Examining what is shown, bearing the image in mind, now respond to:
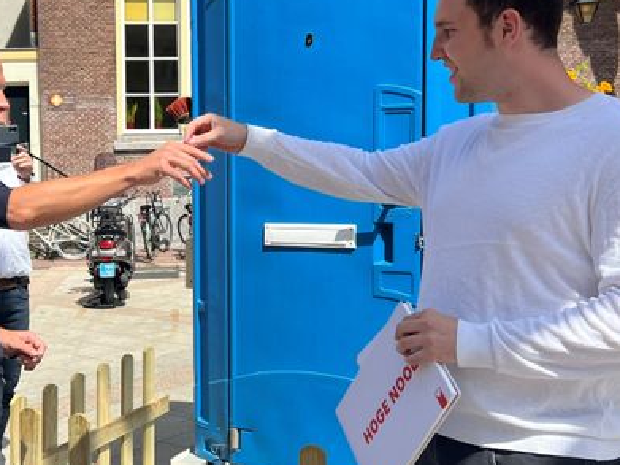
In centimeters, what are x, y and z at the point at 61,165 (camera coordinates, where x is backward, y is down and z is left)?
(-1764, -131, 490)

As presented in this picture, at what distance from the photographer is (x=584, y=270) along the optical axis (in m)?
1.85

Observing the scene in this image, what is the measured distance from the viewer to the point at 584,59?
17904 mm

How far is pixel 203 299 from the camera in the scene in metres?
4.26

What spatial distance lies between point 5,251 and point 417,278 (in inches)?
87.0

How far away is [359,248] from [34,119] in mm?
15054

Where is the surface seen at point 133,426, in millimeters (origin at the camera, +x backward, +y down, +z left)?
(-3861, 826, 750)

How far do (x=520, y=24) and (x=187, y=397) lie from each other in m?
5.53

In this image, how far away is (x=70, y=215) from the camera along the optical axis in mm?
2328

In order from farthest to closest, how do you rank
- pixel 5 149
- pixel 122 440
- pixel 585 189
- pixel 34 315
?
pixel 34 315 → pixel 5 149 → pixel 122 440 → pixel 585 189

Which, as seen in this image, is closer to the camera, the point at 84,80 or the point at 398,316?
the point at 398,316

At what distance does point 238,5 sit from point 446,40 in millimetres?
2188

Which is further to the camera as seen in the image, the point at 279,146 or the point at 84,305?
the point at 84,305

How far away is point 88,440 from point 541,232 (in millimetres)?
1857

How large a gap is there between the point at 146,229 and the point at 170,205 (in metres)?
1.59

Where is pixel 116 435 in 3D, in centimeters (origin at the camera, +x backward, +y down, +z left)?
(-364, 82, 78)

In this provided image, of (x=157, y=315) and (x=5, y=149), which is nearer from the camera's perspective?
(x=5, y=149)

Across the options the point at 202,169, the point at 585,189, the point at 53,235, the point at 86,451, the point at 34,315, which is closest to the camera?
the point at 585,189

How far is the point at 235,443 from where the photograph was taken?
4124 millimetres

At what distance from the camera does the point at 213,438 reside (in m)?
4.23

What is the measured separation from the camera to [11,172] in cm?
506

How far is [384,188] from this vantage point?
237 cm

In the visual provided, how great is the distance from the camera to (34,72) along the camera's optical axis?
1784 cm
